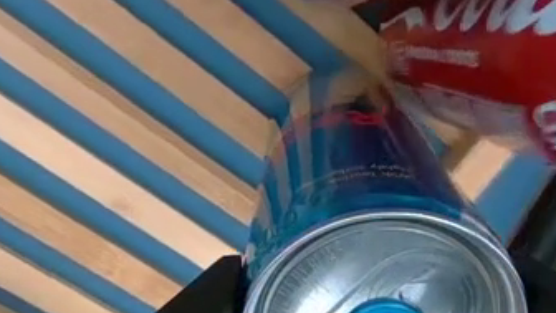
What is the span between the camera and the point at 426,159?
10.5 centimetres

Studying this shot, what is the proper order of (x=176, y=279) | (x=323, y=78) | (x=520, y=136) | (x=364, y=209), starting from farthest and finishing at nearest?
(x=176, y=279) > (x=323, y=78) > (x=520, y=136) > (x=364, y=209)

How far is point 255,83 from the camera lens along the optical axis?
21.2 centimetres

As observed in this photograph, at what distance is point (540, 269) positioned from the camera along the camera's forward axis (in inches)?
3.67

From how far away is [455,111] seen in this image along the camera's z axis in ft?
0.500

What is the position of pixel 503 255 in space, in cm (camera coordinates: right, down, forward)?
(3.7, 1.6, 8.4)

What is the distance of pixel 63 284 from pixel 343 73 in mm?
141

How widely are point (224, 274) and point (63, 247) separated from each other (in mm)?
150

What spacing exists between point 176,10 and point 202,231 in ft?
0.284

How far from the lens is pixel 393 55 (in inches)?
7.73

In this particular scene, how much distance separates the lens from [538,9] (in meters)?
0.106

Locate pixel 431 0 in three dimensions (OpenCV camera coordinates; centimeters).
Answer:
(4.5, -4.6, 15.9)

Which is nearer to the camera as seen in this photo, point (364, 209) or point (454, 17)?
point (364, 209)

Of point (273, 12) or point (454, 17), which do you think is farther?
point (273, 12)

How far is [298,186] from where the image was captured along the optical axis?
0.103 meters

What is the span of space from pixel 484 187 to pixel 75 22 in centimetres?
17.1

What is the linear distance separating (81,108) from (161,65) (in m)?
0.034

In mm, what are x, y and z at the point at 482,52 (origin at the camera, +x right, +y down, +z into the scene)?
(48, -24, 125)

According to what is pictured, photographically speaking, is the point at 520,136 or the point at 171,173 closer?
the point at 520,136

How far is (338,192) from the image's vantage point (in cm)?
9.2

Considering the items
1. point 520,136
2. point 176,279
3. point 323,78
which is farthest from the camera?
point 176,279

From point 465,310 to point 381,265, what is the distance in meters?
0.017

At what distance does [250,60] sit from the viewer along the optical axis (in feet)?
0.689
